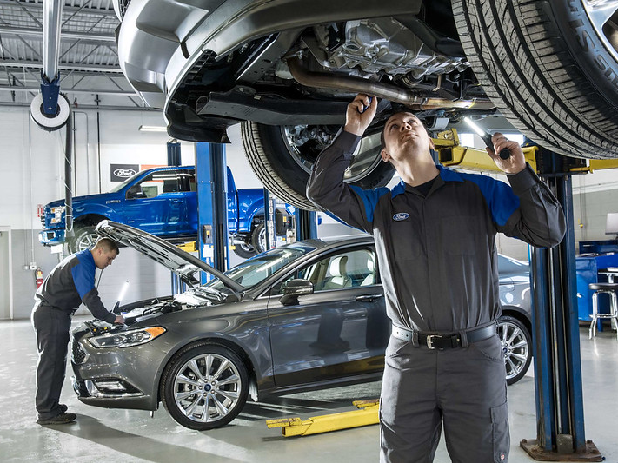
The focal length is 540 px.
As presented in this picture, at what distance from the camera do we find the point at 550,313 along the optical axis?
3.21 meters

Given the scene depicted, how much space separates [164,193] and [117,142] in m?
6.16

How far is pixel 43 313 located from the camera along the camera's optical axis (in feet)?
13.8

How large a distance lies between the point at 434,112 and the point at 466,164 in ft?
6.45

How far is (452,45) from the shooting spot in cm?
166

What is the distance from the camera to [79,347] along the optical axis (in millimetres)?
3858

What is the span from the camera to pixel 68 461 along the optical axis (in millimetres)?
3317

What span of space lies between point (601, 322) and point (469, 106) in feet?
24.4

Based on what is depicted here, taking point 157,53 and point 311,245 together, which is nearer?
point 157,53

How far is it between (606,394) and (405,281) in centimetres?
348

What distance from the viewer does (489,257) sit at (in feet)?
6.24

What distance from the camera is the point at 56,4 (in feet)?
20.0

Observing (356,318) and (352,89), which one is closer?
(352,89)

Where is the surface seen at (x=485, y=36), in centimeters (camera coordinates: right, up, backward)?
(40, 44, -122)

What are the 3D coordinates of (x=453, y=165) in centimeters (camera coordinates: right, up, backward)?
(119, 55, -446)

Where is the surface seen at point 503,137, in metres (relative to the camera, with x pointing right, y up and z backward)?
(0.62, 0.30, -1.73)

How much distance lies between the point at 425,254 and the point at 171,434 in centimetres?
267

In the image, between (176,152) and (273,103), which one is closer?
(273,103)

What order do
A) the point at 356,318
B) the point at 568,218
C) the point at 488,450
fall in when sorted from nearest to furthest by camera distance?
the point at 488,450 < the point at 568,218 < the point at 356,318

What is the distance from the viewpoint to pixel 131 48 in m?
1.99

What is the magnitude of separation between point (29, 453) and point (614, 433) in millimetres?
3798

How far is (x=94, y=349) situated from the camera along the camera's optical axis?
3757mm

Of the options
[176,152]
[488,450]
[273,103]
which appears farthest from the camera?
[176,152]
